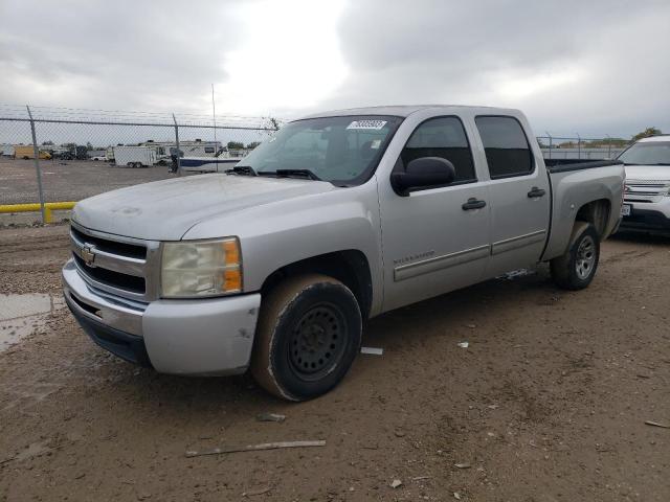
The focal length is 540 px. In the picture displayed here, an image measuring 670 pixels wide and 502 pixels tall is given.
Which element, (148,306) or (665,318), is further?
(665,318)

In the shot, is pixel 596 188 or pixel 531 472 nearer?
pixel 531 472

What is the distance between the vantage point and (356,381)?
3.61 m

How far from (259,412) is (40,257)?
211 inches

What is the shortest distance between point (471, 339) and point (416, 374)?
867 millimetres

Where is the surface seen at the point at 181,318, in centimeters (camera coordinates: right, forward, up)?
(-78, 271, -34)

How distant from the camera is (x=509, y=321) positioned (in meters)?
4.78

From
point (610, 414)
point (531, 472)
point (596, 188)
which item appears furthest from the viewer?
point (596, 188)

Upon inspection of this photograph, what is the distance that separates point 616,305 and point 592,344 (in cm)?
121

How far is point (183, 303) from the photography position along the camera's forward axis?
2758 mm

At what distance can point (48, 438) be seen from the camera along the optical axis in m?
2.95

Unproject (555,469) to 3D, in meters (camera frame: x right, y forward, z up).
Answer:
(1.09, 2.64, -1.08)

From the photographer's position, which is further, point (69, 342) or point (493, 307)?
point (493, 307)

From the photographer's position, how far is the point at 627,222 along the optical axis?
28.0 feet

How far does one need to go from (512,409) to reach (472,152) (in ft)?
6.81

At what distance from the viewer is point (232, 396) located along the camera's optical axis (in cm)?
341

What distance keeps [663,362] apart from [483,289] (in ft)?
6.99

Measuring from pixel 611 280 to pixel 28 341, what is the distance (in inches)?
234

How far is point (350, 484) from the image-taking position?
2543 mm

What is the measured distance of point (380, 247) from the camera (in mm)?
3512

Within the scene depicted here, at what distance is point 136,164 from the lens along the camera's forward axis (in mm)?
36688

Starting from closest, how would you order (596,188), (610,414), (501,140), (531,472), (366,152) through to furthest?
(531,472) → (610,414) → (366,152) → (501,140) → (596,188)

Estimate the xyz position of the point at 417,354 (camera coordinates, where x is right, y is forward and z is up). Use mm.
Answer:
(624, 4066, -783)
